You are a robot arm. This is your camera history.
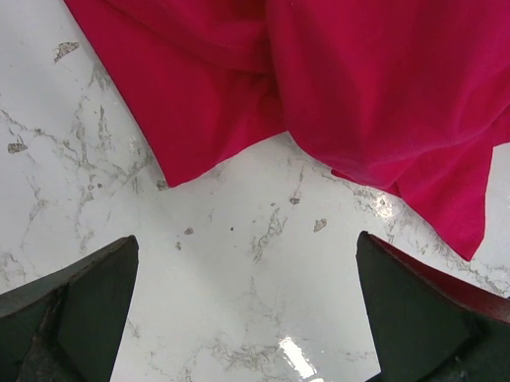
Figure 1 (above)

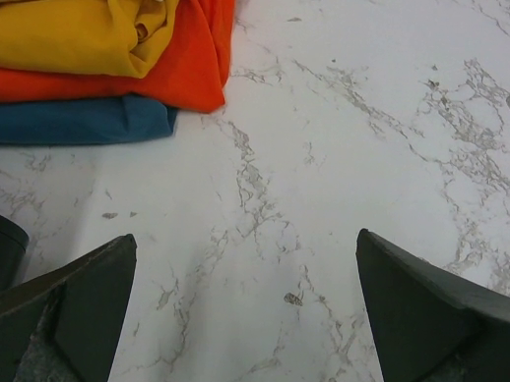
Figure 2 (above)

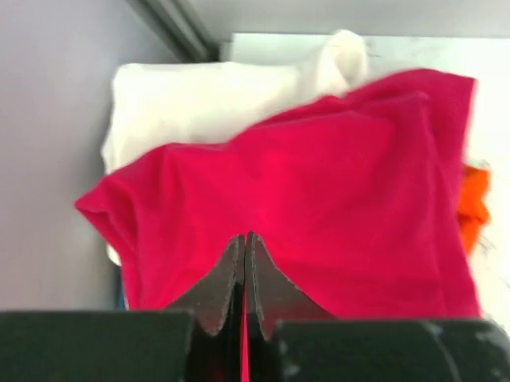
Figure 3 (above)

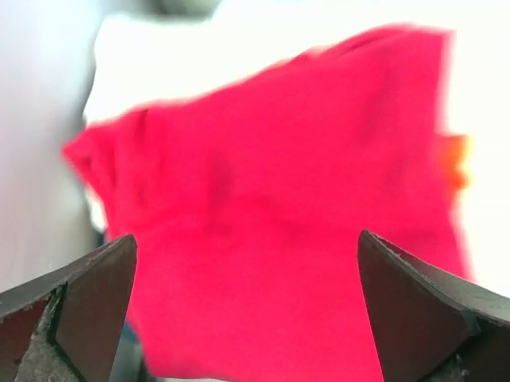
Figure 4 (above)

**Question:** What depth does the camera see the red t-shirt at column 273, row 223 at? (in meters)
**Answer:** About 0.251 meters

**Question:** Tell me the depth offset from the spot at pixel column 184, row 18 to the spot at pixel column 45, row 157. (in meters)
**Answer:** About -0.134 meters

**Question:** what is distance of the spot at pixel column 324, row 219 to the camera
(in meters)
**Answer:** About 0.246 meters

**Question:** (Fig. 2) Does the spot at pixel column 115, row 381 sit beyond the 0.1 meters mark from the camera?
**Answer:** Yes

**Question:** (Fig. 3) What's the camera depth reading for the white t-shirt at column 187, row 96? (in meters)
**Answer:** About 0.258 meters

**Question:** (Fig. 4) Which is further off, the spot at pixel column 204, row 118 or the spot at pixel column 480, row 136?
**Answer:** The spot at pixel column 480, row 136

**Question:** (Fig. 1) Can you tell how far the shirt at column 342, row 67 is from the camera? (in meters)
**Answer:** About 0.174 meters

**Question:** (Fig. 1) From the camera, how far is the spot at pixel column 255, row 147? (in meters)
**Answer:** About 0.237 meters

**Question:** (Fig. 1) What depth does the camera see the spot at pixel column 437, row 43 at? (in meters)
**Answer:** About 0.161 meters

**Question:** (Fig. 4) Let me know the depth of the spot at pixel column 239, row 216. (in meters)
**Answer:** About 0.254 meters

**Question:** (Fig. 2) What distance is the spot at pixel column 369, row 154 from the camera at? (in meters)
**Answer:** About 0.265 meters

